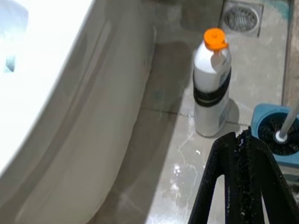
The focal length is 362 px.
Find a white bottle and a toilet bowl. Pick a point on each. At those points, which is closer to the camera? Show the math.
White bottle: at (212, 90), depth ≈ 58.8 cm
Toilet bowl: at (30, 129), depth ≈ 32.0 cm
Depths: 32.0 < 58.8
Closer: toilet bowl
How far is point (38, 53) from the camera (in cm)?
34.8
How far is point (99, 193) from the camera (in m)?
0.667
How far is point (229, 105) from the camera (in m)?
0.780
